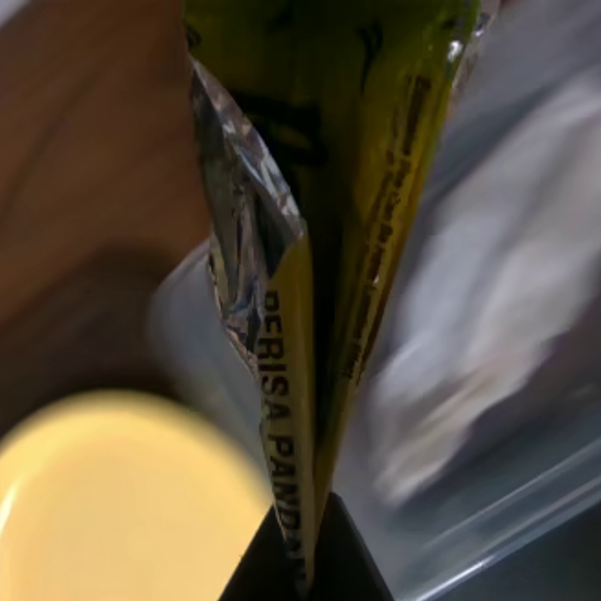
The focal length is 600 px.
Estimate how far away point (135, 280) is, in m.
0.308
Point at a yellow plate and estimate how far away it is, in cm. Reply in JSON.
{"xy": [118, 502], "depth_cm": 30.2}
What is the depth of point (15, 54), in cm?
33.6
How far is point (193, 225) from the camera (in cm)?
30.4
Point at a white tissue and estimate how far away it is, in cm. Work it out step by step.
Position in the image: (535, 217)
Endpoints: (436, 221), (570, 325)
Size in the image = sqrt((570 - 436)**2 + (325 - 221)**2) = 170 px
Actual size ~ 7.3 cm
Distance from the camera = focal length * actual size / size in the image = 600 * 7.3 / 170 = 25.8 cm
